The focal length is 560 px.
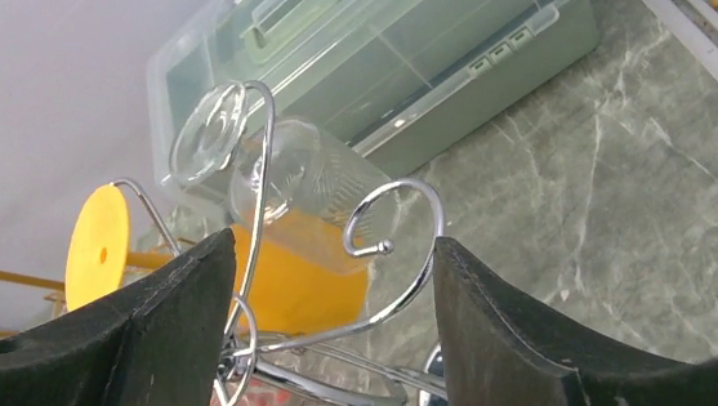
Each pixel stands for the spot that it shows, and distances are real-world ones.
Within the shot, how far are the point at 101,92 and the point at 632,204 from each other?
0.590 metres

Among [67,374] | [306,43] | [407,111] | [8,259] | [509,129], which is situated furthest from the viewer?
[8,259]

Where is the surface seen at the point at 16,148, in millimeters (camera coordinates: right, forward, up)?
(-438, 701, 69)

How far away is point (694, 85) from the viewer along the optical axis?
47.4 centimetres

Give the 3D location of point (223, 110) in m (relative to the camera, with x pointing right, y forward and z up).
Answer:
(-0.063, 0.259, 0.044)

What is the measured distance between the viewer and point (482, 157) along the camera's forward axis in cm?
57.3

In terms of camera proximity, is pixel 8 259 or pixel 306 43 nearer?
pixel 306 43

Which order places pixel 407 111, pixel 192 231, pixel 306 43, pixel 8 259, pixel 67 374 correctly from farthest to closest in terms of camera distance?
1. pixel 8 259
2. pixel 192 231
3. pixel 407 111
4. pixel 306 43
5. pixel 67 374

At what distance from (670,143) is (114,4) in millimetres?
555

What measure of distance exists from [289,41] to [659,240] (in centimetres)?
34.6

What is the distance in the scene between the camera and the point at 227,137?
0.832 feet

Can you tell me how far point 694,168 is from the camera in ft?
1.492

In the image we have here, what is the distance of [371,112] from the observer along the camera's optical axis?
0.505 m

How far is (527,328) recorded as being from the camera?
0.085 metres

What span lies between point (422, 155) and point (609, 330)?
239 mm

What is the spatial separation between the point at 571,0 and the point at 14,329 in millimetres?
1092

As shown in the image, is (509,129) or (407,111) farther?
(509,129)

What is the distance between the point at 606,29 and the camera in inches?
21.17

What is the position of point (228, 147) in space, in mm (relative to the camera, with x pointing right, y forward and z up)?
(-59, 251, 25)

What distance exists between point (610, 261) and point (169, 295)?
0.447 meters

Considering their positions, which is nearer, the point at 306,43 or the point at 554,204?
the point at 306,43

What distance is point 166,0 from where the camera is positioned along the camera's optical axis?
58.5cm

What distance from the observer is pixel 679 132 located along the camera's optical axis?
1.539 feet
